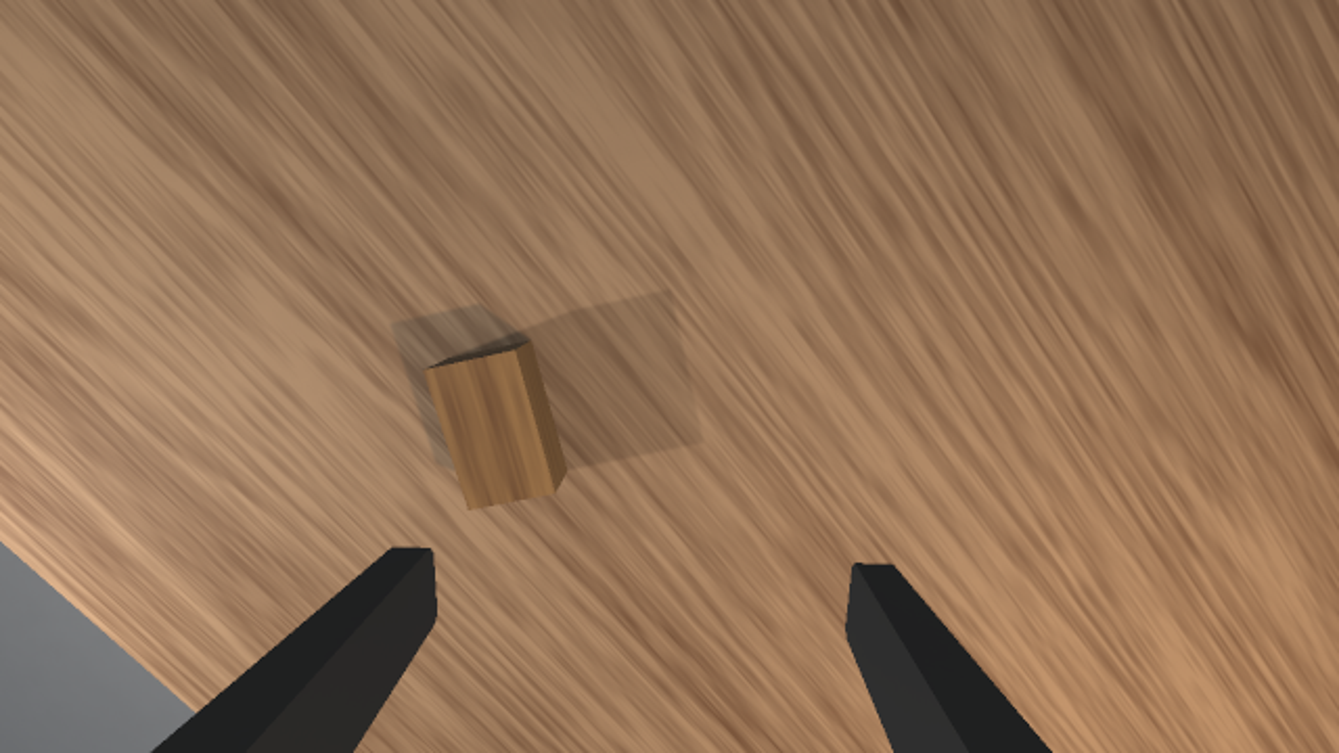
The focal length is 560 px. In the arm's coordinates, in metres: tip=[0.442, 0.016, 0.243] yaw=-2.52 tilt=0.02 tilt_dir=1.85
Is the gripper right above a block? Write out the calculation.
Block: pixel (496, 425)
Spot straight below the gripper: (670, 351)
Error right in the image ≈ -0.088 m
Error up in the image ≈ -0.035 m
Image right, in the arm's axes = (cos(yaw), sin(yaw)) = (cos(-2.52), sin(-2.52)) = (-0.813, -0.582)
Image up, in the arm's axes = (-sin(yaw), cos(yaw)) = (0.582, -0.813)
Move = error right × image right + error up × image up = -0.088 × (-0.813, -0.582) + (-0.035) × (0.582, -0.813) = (0.051, 0.080) m
Goal = tip + move = (0.442, 0.016) + (0.051, 0.080) = (0.493, 0.096) m
Distance to move = √(0.051² + 0.080²) = 0.095 m
Lined up (within 0.02 m)? 0.095 ≥ 0.02, so no
